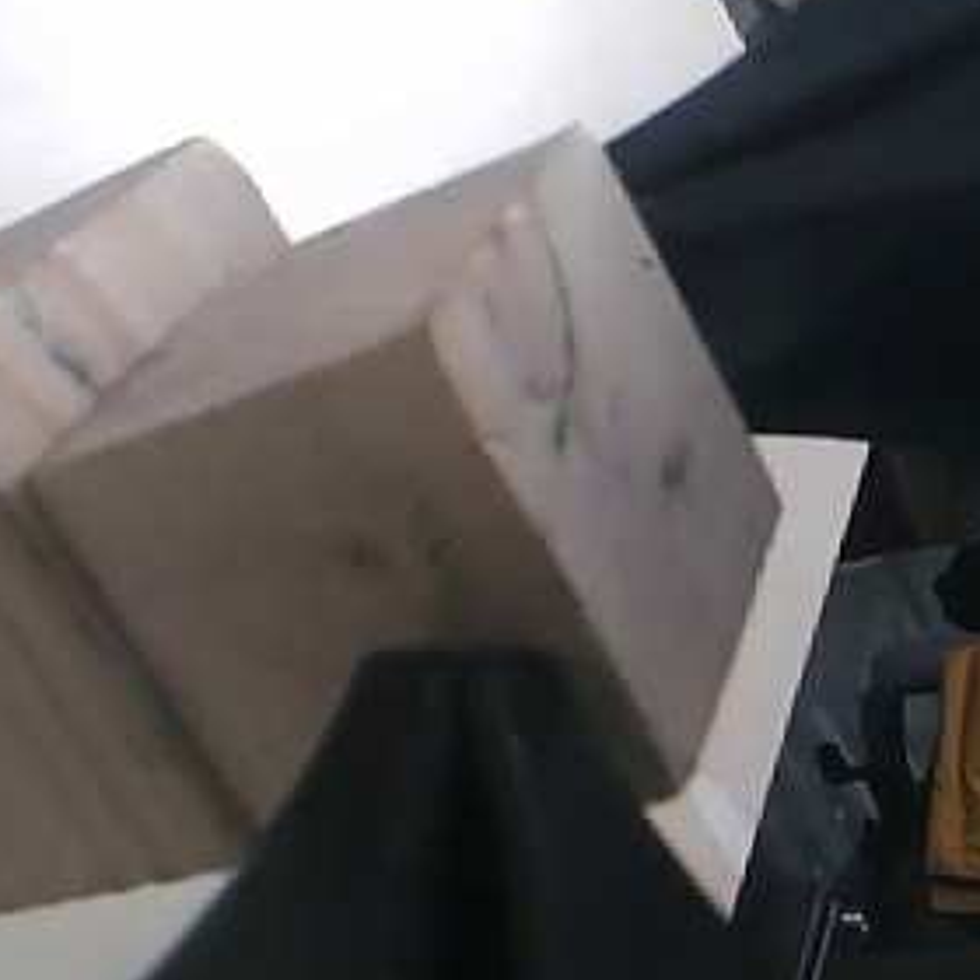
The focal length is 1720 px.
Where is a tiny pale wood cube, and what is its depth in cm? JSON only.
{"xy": [456, 432], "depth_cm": 11.3}
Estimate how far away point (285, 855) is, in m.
0.087
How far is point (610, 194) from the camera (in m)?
0.142
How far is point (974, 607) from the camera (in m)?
1.951
